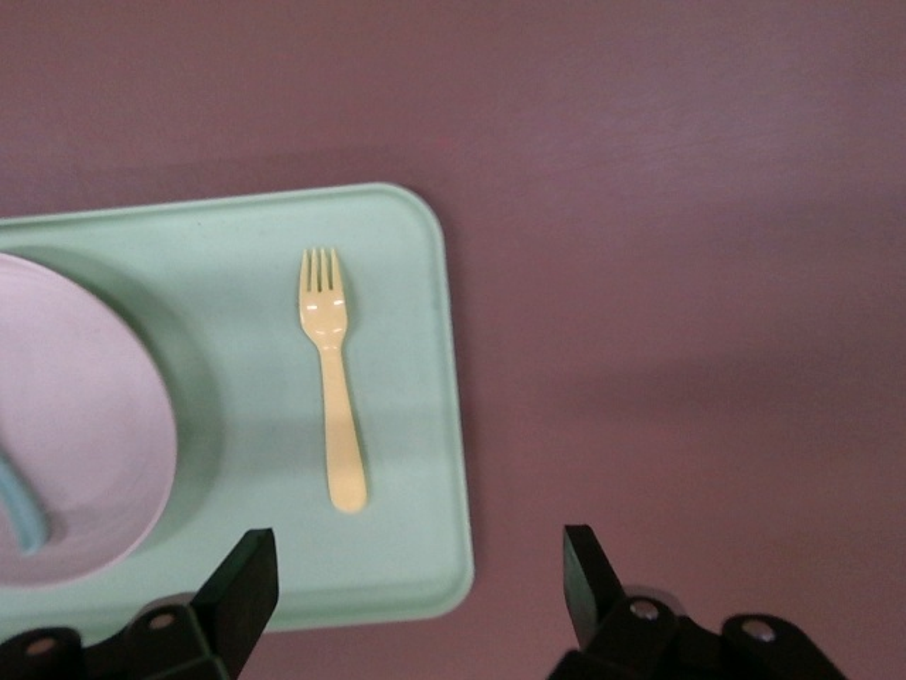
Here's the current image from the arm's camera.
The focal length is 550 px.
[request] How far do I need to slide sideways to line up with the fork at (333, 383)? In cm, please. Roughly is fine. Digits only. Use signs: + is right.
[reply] -6
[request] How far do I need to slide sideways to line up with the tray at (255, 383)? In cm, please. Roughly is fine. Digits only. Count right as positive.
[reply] -10
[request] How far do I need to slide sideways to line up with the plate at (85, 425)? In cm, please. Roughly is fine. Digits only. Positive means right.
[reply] -20
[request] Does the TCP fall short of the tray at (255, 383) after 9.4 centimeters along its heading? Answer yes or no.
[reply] yes
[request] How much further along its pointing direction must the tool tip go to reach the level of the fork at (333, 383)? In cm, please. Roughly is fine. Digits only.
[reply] 15
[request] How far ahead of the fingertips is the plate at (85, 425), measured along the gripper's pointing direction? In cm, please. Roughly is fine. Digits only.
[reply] 16
